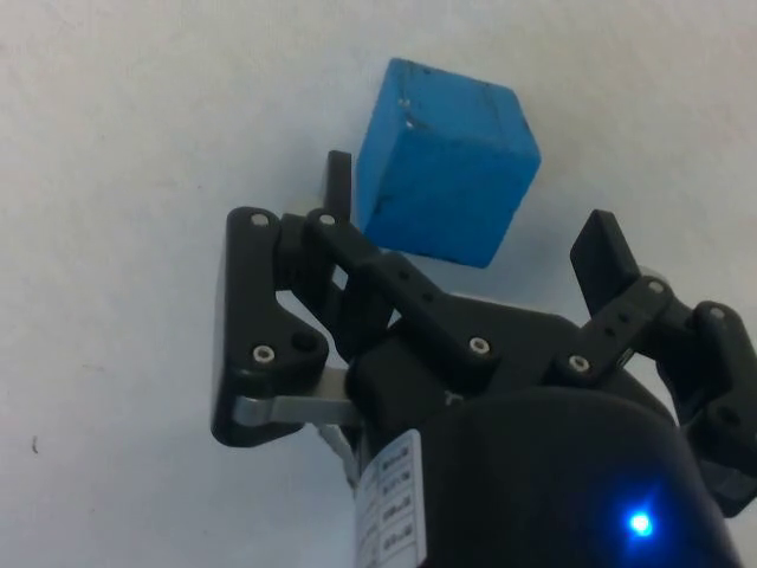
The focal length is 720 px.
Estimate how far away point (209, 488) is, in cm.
43.6
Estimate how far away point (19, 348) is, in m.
0.347
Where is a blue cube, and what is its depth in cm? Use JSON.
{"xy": [447, 160], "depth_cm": 22.8}
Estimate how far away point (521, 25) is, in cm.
25.4
